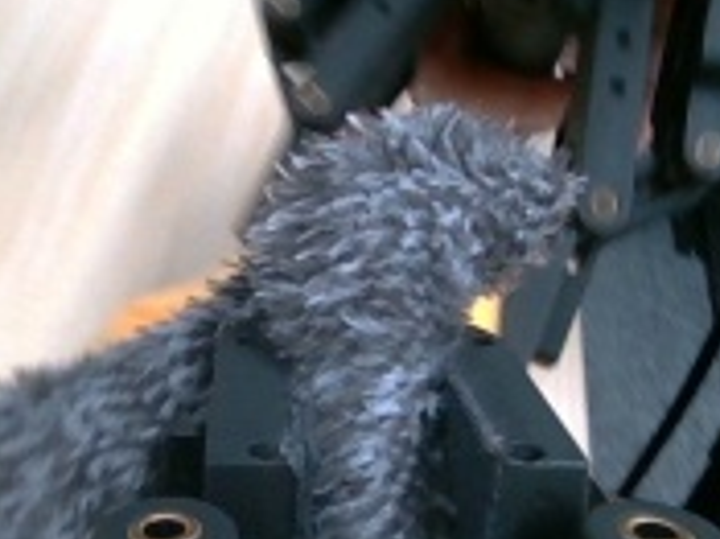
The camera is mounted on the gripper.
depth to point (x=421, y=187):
116 millimetres
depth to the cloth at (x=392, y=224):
111 millimetres
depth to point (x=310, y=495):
89 millimetres
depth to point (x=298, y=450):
86 millimetres
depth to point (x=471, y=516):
83 millimetres
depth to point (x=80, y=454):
117 millimetres
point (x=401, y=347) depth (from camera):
100 millimetres
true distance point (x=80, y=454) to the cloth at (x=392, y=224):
52 millimetres
